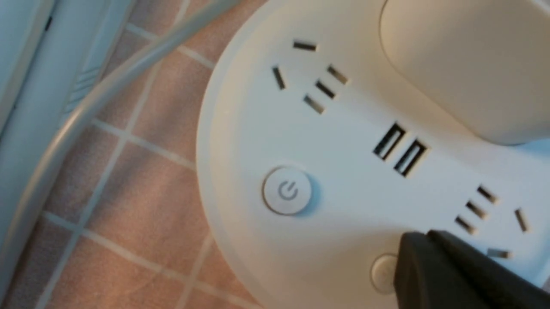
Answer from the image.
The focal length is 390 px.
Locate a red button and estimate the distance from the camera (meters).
red button not found
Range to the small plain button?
0.121 m
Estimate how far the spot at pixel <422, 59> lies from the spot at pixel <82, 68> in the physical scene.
0.117 m
